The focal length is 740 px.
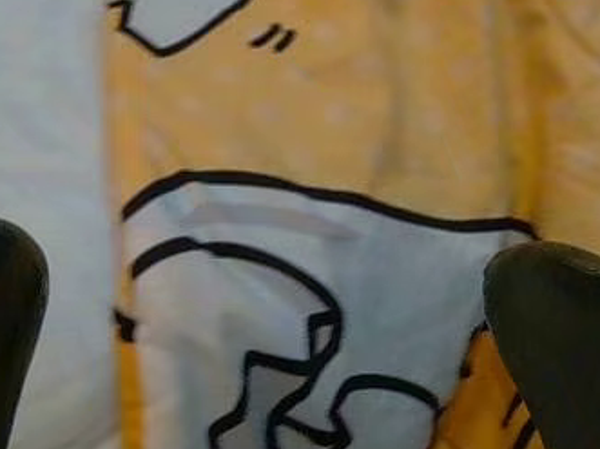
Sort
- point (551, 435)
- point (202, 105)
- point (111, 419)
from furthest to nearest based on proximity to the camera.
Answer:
point (202, 105), point (111, 419), point (551, 435)

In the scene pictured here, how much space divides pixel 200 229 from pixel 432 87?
0.132m

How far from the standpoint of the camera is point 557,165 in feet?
1.131

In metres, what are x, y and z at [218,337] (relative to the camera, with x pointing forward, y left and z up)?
(0.261, 0.029, -0.040)

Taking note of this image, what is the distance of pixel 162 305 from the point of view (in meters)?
0.255

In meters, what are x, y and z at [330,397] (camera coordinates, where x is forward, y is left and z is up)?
(0.292, -0.011, -0.067)

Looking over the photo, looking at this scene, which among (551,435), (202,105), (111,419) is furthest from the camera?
(202,105)

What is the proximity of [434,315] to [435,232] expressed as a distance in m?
0.035

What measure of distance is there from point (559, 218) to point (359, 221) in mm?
103

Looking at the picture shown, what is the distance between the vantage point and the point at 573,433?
0.295 feet

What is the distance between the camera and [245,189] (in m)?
0.283

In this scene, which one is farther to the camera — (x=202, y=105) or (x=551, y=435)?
(x=202, y=105)

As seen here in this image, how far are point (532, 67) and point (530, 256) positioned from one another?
0.270 metres

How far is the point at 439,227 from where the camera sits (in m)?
0.320

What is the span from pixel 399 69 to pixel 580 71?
3.24 inches

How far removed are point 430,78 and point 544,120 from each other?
0.183 feet

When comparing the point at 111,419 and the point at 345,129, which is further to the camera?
the point at 345,129

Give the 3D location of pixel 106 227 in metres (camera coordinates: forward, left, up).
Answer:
(0.271, 0.073, -0.001)

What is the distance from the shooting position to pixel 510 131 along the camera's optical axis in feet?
1.143

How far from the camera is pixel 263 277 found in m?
0.273

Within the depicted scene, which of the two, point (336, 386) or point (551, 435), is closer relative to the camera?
point (551, 435)

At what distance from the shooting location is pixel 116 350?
0.832 ft

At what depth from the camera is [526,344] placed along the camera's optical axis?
101 mm
